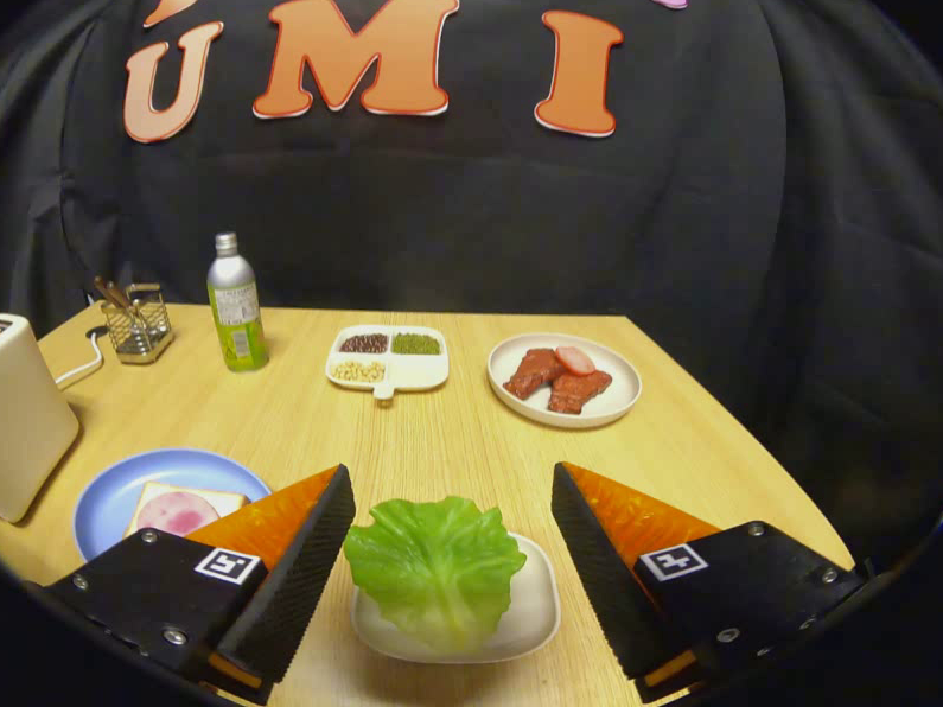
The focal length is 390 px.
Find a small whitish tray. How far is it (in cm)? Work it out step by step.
Location: (411, 371)
Endpoints: (325, 361), (447, 361)
Apparent span = 447 - 325 = 122 px
Real span ≈ 16.0 cm
Distance from the camera = focal length * real span / apparent span = 390 * 16.0 / 122 = 51.1 cm
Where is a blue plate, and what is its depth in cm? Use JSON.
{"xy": [193, 469], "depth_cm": 26.4}
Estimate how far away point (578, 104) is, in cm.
57.4
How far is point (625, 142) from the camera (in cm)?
60.9
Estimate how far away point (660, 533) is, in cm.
8.0
